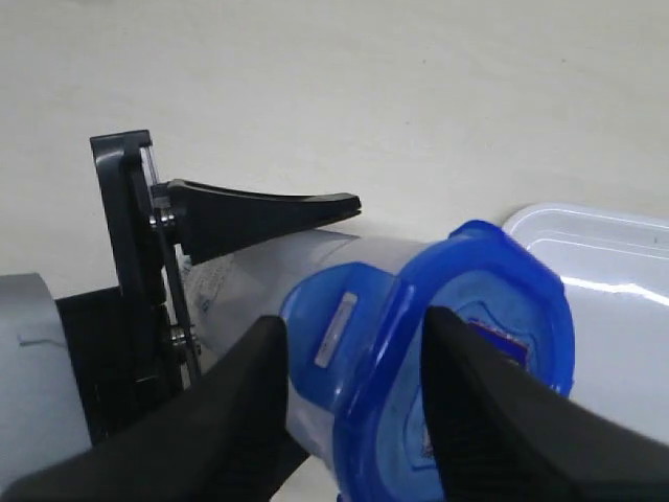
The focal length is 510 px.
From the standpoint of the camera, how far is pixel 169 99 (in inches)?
12.31

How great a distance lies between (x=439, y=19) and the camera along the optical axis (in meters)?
0.32

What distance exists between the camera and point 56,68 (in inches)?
12.43

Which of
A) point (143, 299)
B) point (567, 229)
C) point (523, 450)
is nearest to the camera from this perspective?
point (523, 450)

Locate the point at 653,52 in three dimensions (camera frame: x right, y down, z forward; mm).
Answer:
(192, -105, 311)

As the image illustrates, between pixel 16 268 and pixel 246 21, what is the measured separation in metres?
0.20

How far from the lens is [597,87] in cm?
31.0

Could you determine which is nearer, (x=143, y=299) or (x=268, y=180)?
(x=143, y=299)

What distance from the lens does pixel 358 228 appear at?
30.4 cm

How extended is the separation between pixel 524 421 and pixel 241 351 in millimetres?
50

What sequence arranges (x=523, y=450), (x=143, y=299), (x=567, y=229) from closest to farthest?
(x=523, y=450), (x=143, y=299), (x=567, y=229)

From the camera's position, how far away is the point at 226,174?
308 millimetres

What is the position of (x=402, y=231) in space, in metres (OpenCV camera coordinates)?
(0.041, 0.002, 0.303)

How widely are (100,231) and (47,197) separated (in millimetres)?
38

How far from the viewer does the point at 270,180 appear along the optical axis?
307 millimetres

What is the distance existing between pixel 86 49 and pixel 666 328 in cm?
37.9

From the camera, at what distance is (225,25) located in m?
0.32

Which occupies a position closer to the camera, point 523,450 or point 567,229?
point 523,450

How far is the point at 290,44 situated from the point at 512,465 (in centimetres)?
29.2

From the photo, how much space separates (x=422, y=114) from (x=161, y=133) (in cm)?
15.7

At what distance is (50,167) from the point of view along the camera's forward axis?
12.19 inches

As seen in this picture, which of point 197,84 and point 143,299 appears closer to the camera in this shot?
point 143,299

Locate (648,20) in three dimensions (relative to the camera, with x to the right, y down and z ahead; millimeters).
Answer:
(190, -126, 313)
